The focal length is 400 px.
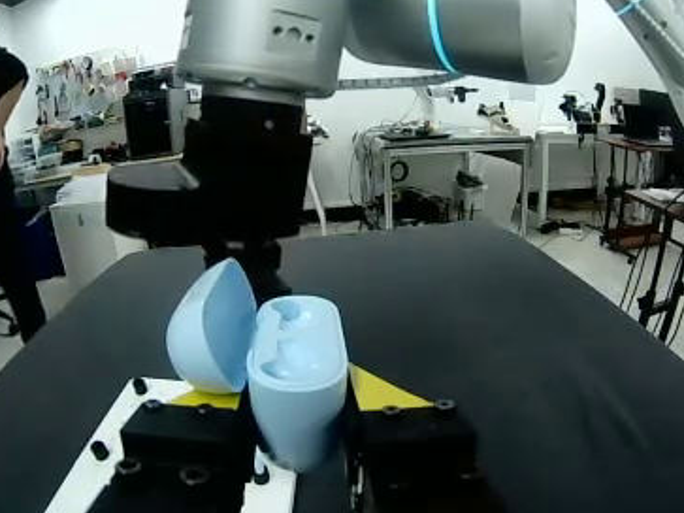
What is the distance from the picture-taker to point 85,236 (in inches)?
75.67

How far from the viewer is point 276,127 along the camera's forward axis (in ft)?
0.663

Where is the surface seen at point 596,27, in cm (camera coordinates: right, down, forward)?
(239.1, -197.2, 262.0)

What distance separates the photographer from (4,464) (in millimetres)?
197

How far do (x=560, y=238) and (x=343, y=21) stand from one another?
2914mm

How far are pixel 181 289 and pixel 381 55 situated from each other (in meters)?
0.410

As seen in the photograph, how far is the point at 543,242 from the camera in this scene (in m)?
2.572

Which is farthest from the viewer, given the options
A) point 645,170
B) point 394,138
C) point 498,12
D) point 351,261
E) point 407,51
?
point 645,170

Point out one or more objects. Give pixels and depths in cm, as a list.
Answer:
- case (300, 359): 10.0 cm

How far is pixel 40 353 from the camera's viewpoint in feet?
1.151

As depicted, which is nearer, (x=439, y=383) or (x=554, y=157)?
(x=439, y=383)

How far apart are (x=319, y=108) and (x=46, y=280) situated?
2483 mm

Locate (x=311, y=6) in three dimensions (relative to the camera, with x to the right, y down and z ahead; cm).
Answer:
(-1.3, -12.4, 17.0)

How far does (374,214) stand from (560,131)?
1.519 meters

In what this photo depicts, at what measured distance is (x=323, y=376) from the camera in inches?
3.74

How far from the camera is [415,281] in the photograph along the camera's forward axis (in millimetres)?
498

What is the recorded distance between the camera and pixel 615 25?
260.3 centimetres

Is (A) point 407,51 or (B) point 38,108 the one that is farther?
(B) point 38,108
